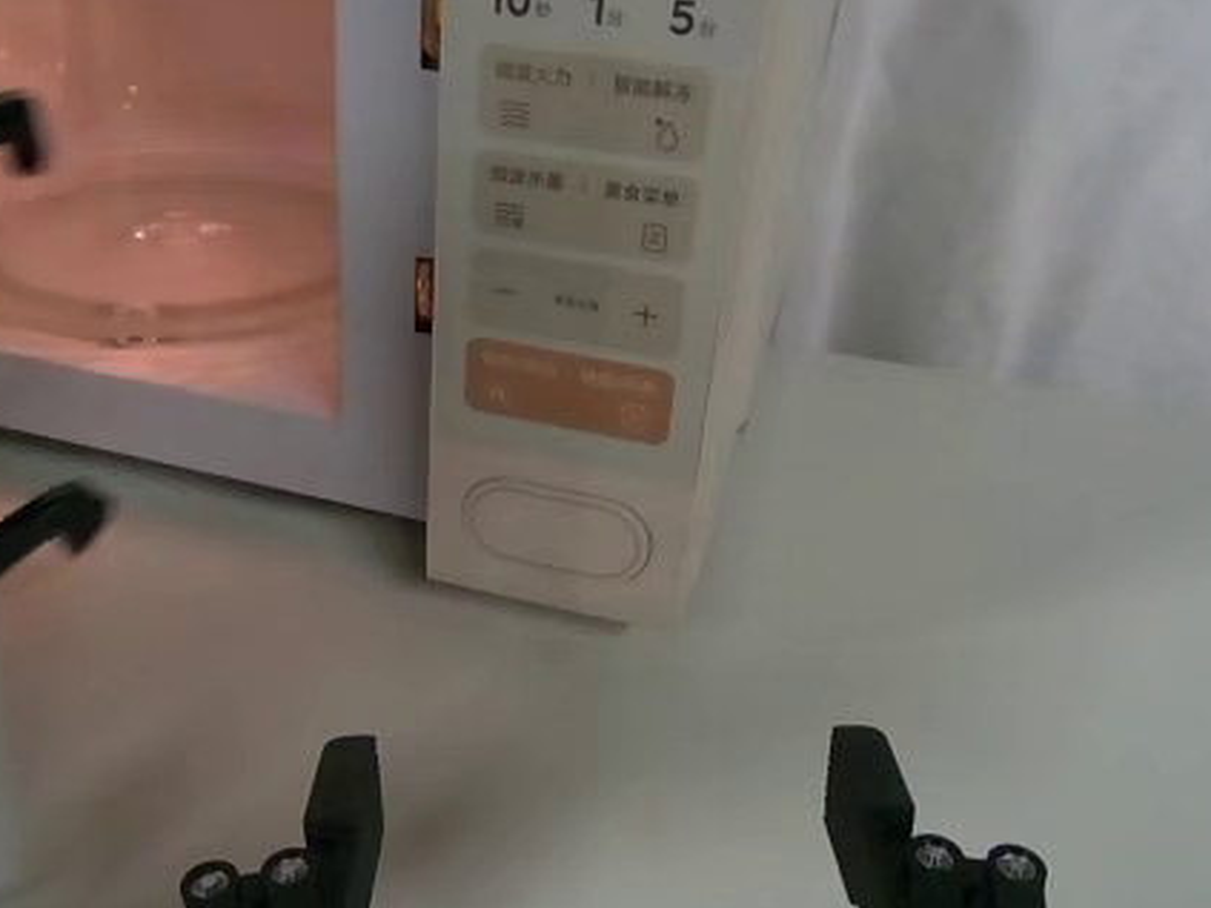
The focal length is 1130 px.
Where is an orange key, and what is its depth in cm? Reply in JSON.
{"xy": [568, 393], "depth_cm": 31.3}
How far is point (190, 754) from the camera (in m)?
0.302
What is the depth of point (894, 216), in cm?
62.4
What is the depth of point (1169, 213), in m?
0.586
